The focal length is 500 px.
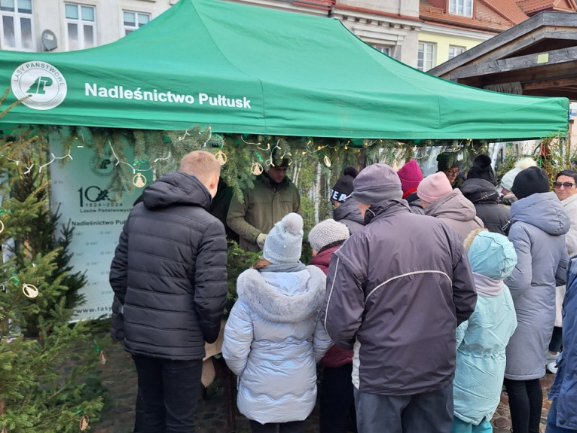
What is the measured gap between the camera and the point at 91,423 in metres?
3.41

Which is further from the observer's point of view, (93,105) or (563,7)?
(563,7)

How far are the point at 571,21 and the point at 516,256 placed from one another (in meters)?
5.35

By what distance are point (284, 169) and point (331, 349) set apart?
1.98 metres

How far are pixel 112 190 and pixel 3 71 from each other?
1.65 meters

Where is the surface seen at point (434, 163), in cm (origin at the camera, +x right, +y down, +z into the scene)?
(202, -73, 690)

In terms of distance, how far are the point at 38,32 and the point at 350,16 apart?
10.2 meters

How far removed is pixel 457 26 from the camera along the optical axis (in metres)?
21.0

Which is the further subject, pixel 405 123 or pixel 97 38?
pixel 97 38

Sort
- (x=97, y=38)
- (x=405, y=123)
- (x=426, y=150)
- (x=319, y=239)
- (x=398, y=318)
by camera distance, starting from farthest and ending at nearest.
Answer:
(x=97, y=38) > (x=426, y=150) > (x=405, y=123) > (x=319, y=239) > (x=398, y=318)

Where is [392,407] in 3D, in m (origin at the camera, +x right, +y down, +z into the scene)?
(0.46, 0.84, 2.17)

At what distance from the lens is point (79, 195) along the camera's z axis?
4.92 metres

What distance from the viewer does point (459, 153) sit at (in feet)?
17.4

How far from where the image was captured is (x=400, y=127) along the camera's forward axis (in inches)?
173

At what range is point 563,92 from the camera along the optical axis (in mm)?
9376

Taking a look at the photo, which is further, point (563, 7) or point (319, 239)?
point (563, 7)

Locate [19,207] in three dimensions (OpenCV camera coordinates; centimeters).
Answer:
(-144, -5, 278)

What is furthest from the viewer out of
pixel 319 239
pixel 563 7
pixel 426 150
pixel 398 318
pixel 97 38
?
pixel 563 7

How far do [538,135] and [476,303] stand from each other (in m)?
3.60

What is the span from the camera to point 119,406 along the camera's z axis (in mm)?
3858

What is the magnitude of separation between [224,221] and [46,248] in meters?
1.66

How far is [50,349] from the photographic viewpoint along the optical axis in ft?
9.34

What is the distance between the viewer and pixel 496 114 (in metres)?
5.00
